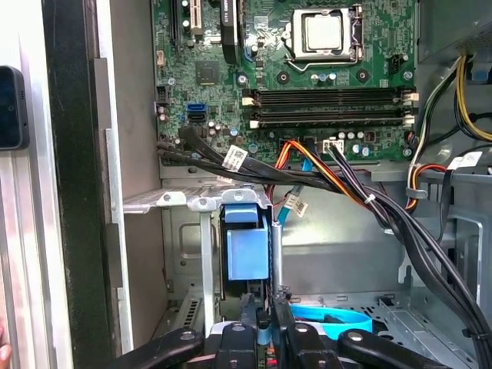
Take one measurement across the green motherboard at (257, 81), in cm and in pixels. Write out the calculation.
Real size ≈ 24.3 cm
Endpoints: (155, 81), (413, 81)
Size in the image = 413 - 155 = 258 px
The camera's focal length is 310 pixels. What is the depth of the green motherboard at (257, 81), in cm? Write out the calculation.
Distance from the camera = focal length * real size / size in the image = 310 * 24.3 / 258 = 29.2 cm
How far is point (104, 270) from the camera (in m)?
0.140
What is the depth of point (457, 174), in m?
0.227
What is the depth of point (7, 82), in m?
0.286
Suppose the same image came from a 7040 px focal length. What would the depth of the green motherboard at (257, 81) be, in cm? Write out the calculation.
Distance from the camera = focal length * real size / size in the image = 7040 * 24.3 / 258 = 663.1 cm
